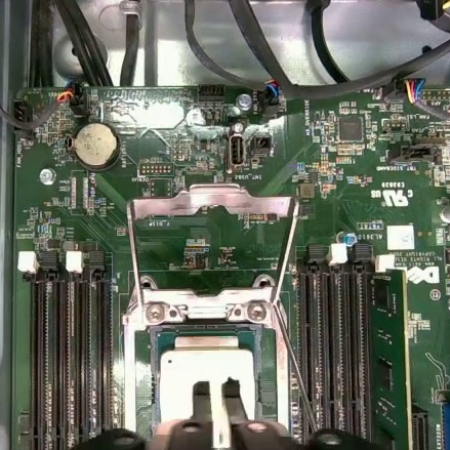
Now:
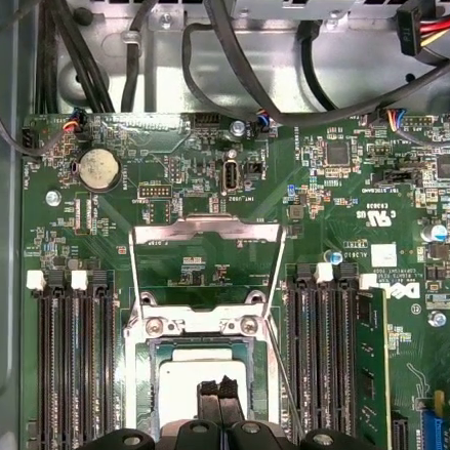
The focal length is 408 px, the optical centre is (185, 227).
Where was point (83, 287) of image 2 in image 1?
[79, 270]
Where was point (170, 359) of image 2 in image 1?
[172, 347]
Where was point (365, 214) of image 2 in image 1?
[380, 194]
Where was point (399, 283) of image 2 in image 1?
[417, 267]
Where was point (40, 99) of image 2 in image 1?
[34, 74]
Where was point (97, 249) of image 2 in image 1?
[95, 231]
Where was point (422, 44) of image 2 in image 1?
[444, 7]
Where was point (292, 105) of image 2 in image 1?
[301, 79]
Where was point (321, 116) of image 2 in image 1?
[334, 88]
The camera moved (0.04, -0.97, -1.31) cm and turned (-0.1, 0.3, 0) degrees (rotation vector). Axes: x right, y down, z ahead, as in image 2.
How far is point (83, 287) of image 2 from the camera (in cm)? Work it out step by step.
In image 1: (79, 270)
Lens distortion: small
Without the rotation = (79, 270) rotated by (0.1, -0.3, 0) degrees = (77, 269)
Parallax in y = 269 - 287 = -18 px
Pixels from centre = 269 - 227 = 42 px
Depth = (focal length * move down - pixels from centre * move ahead) / parallax = (408 * (-0.97) - 42 * (-1.31)) / (-18) = (-395.76 - (-55.02)) / (-18) = -340.74 / (-18) = 18.9 cm
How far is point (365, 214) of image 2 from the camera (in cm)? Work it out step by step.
In image 1: (380, 194)
Lens distortion: small
Without the rotation = (380, 194) rotated by (0.1, -0.3, 0) degrees = (377, 193)
Parallax in y = 193 - 214 = -21 px
Pixels from centre = 193 - 227 = -34 px
Depth = (focal length * move down - pixels from centre * move ahead) / parallax = (408 * (-0.97) - (-34) * (-1.31)) / (-21) = (-395.76 - 44.54) / (-21) = -440.3 / (-21) = 21.0 cm
